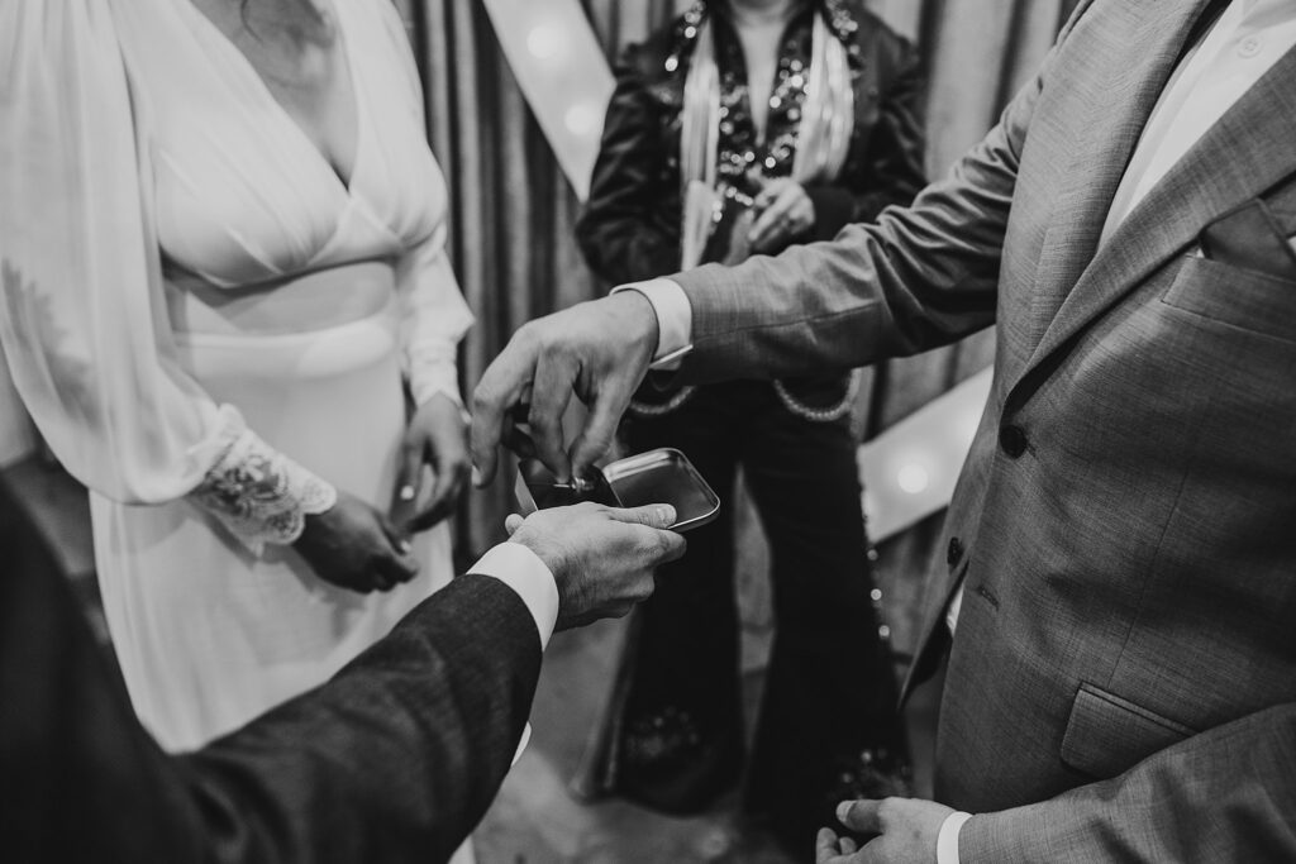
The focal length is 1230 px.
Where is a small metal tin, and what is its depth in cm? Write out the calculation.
Location: (628, 486)
Endpoints: (517, 483), (718, 496)
Apparent size = √((718 − 517)² + (496 − 483)²) = 201 px
Real size ≈ 12.6 cm
Depth = focal length × real size / apparent size = 1230 × 12.6 / 201 = 77.1 cm
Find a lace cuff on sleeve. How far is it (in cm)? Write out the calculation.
Location: (262, 493)
Endpoints: (205, 477), (323, 511)
Apparent size = √((323 − 205)² + (511 − 477)²) = 123 px
Real size ≈ 8.8 cm
Depth = focal length × real size / apparent size = 1230 × 8.8 / 123 = 88.0 cm
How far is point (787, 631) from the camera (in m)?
1.26
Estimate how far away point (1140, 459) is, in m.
0.65
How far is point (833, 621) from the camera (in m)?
1.23
